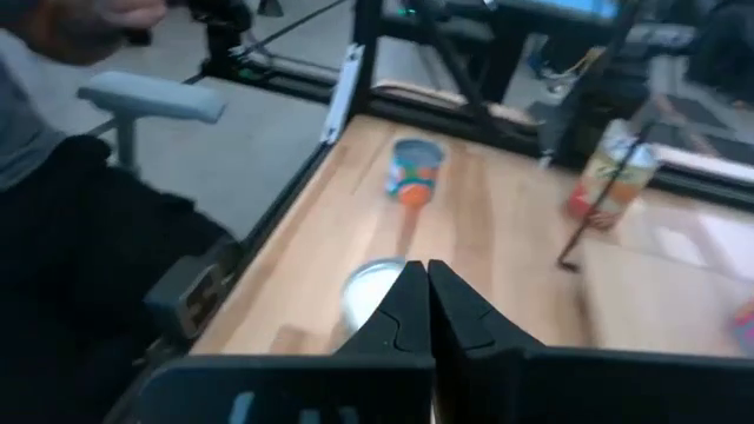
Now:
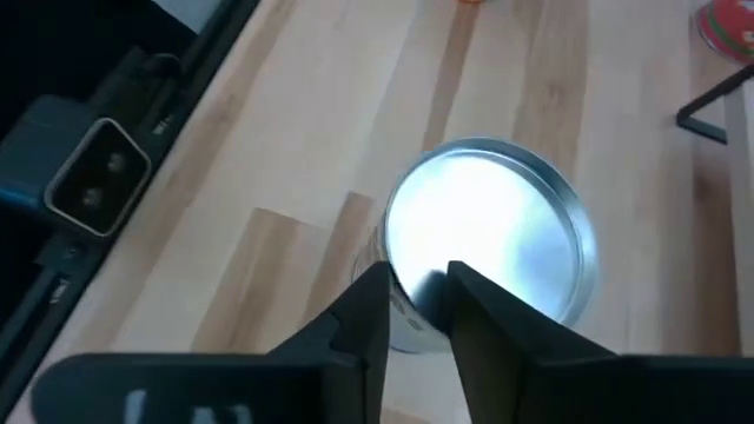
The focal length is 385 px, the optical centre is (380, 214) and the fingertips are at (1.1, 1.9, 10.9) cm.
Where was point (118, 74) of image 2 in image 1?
[217, 244]
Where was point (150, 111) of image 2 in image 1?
[222, 270]
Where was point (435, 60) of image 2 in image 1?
[394, 236]
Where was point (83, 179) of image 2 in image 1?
[195, 297]
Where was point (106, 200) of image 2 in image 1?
[199, 314]
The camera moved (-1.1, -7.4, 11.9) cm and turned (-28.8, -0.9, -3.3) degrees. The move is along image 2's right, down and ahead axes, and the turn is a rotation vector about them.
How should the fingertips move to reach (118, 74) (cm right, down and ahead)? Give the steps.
Same point in image 1: (217, 244)
Lens distortion: small
Corrected for the turn = (217, 244) rotated by (28.8, 0.9, 3.3) degrees = (213, 30)
Disparity in x = 213 - 118 = 95 px
Pixels from centre = 213 - 380 = -167 px
Depth = (focal length × move right - pixels from centre × move ahead) / disparity = (385 × (-1.1) - (-167) × 11.9) / 95 = (-423.5 - (-1987.3)) / 95 = 1563.8 / 95 = 16.5 cm
Right of the camera ≈ -11.4 cm
Down from the camera ≈ -6.1 cm
From the fingertips = (right, down, depth) - fingertips = (-11.4, -6.1, 16.5) - (1.1, 1.9, 10.9) = (-12.5, -8.0, 5.6) cm
Between the fingers? no
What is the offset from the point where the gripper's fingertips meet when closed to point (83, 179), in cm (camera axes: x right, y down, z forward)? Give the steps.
Same point in image 1: (195, 297)
Lens distortion: small
Corrected for the turn = (195, 297) rotated by (28.8, 0.9, 3.3) degrees = (199, 88)
Disparity in x = 199 - 83 = 116 px
Pixels from centre = 199 - 380 = -181 px
Depth = (focal length × move right - pixels from centre × move ahead) / disparity = (385 × (-1.1) - (-181) × 11.9) / 116 = (-423.5 - (-2153.9)) / 116 = 1730.4 / 116 = 14.9 cm
Right of the camera ≈ -11.7 cm
Down from the camera ≈ -1.4 cm
From the fingertips = (right, down, depth) - fingertips = (-11.7, -1.4, 14.9) - (1.1, 1.9, 10.9) = (-12.8, -3.3, 4.0) cm
Between the fingers? no
